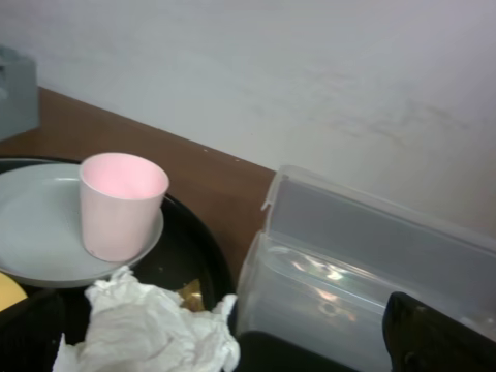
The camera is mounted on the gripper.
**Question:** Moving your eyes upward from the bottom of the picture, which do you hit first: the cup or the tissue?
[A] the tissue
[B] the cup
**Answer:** [A]

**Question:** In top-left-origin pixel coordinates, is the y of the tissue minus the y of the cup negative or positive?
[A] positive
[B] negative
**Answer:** [A]

